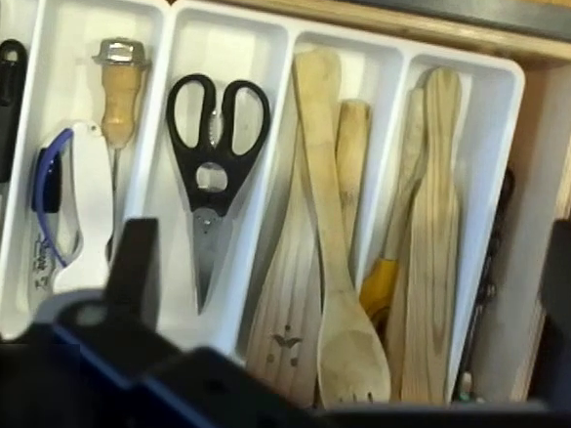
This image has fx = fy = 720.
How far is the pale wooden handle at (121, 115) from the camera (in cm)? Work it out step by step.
Physical span ≈ 6.5 cm
Opposite edges: (121, 148), (122, 65)
Span in pixels = sqrt((122 - 121)^2 + (148 - 65)^2) = 83 px
Distance from the camera = focal length * physical span / span in pixels = 720 * 6.5 / 83 = 56.4 cm
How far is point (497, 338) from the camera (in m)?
0.58
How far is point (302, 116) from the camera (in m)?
0.57
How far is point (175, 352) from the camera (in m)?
0.10
